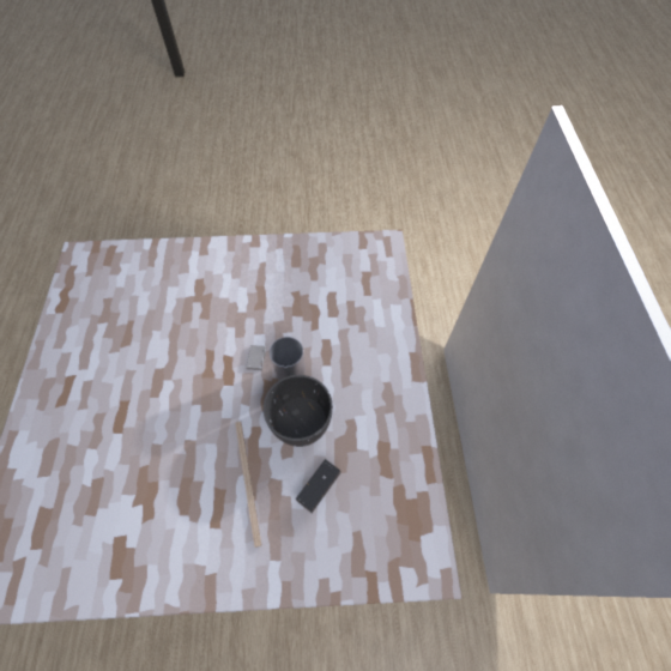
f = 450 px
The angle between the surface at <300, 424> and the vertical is 90°.
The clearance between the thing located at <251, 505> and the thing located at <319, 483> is 7.7 centimeters.
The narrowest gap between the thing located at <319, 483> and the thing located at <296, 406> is 3.8 centimeters.
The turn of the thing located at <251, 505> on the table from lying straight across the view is 75°.
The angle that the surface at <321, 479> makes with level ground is 0°.
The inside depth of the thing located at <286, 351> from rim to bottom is 11.2 centimeters.
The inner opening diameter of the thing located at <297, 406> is 12.6 centimeters.
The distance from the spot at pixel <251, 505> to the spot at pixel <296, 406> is 21.2 centimeters.
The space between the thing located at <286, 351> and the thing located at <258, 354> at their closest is 3.6 centimeters.
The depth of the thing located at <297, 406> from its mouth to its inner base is 8.1 centimeters.
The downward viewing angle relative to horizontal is 60°.
